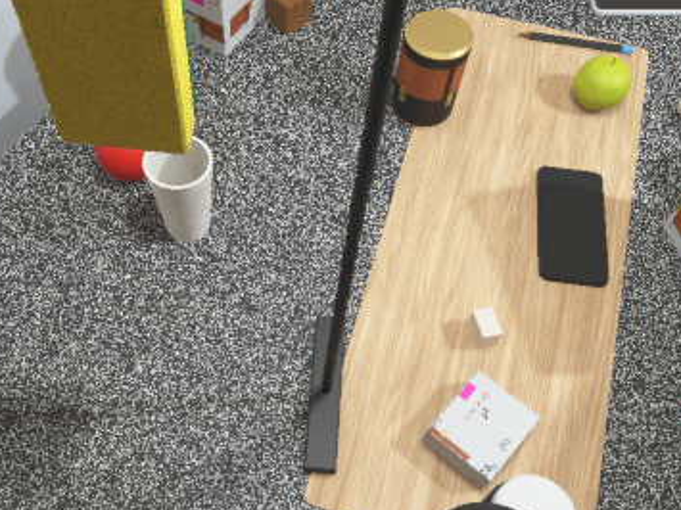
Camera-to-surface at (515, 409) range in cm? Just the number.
69.2

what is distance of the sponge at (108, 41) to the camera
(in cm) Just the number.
35.8

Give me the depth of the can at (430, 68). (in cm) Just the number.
82.8

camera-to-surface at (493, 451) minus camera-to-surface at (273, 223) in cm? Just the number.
-15.0

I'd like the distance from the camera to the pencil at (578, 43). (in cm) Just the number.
99.2

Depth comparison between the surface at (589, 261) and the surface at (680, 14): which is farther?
surface at (680, 14)

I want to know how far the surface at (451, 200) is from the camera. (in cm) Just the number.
85.3

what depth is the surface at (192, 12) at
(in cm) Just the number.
91.7

